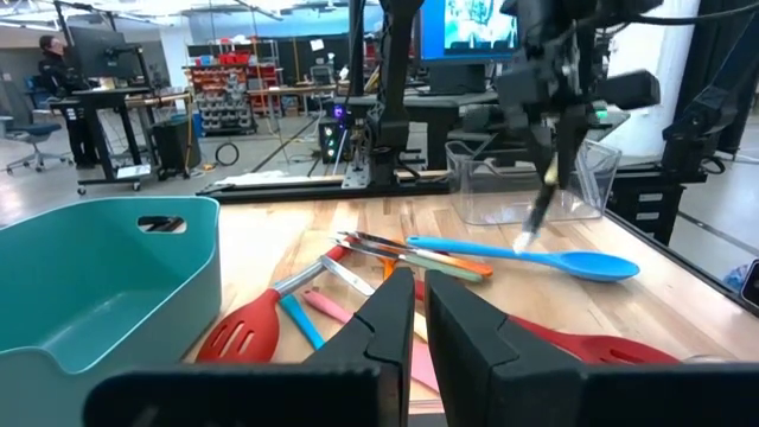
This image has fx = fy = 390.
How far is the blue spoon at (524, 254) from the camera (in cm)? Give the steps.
Actual size ≈ 28.7 cm
Edges: (412, 236), (637, 273)
Size in the image = √((637 - 412)² + (273 - 236)²) = 228 px
Distance from the camera = focal length × actual size / size in the image = 390 × 28.7 / 228 = 49.1 cm
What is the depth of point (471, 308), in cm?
7.9
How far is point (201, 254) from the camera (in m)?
0.443
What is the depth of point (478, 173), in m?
0.620
